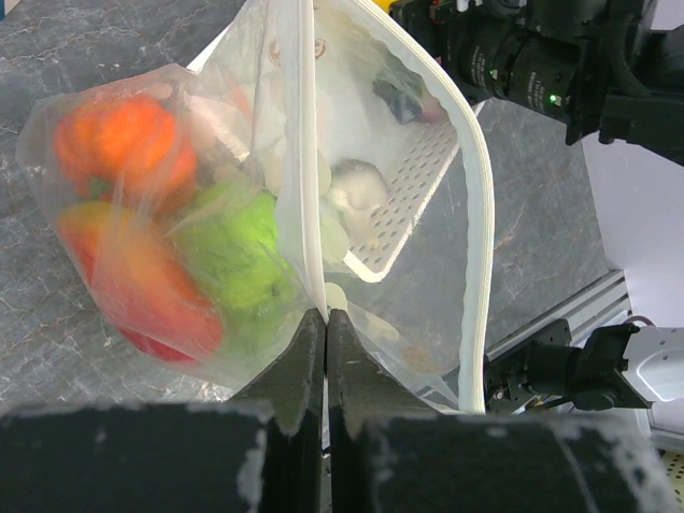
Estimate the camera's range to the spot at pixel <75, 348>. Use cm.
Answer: 31.8cm
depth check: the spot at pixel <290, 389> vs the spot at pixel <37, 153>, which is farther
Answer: the spot at pixel <37, 153>
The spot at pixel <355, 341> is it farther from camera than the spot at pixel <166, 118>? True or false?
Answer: false
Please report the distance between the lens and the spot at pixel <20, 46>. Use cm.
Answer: 31.1cm
